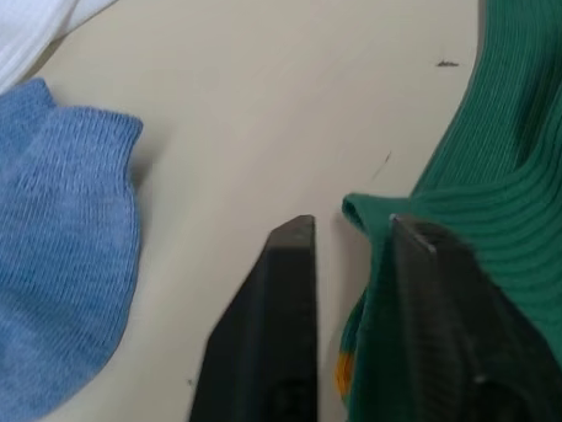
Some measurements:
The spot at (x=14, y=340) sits 10.7 cm from the camera.
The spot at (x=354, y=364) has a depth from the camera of 9.4 cm.
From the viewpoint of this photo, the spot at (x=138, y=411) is 10.6 cm away.
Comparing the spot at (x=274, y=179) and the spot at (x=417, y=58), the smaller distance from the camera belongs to the spot at (x=274, y=179).
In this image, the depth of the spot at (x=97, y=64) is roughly 16.3 cm.
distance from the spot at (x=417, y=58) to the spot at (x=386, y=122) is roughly 3.1 cm
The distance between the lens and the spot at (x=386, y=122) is 14.2 cm.
